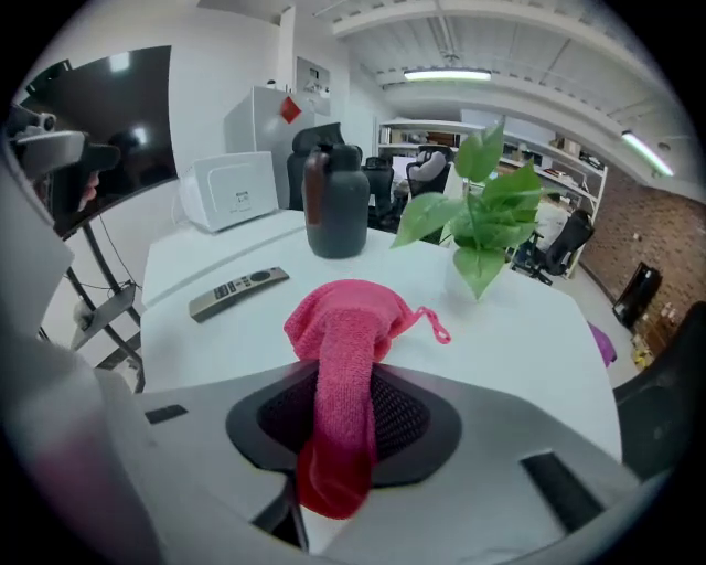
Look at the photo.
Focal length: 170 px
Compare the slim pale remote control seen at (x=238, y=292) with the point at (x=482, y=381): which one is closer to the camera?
The point at (x=482, y=381).
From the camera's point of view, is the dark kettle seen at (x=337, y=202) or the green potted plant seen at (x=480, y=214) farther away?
The dark kettle.
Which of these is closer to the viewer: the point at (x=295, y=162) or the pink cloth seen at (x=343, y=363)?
The pink cloth seen at (x=343, y=363).
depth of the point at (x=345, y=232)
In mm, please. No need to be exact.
311 mm.
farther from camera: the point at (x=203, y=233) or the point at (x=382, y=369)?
The point at (x=203, y=233).
